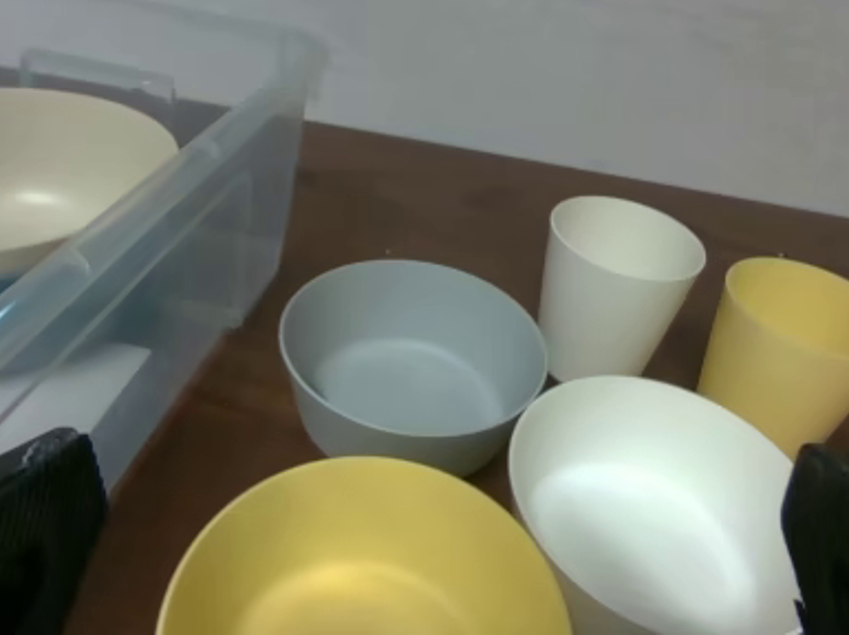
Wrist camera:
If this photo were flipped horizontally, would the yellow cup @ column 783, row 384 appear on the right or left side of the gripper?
Left.
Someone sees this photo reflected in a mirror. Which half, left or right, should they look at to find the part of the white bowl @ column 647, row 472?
Left.
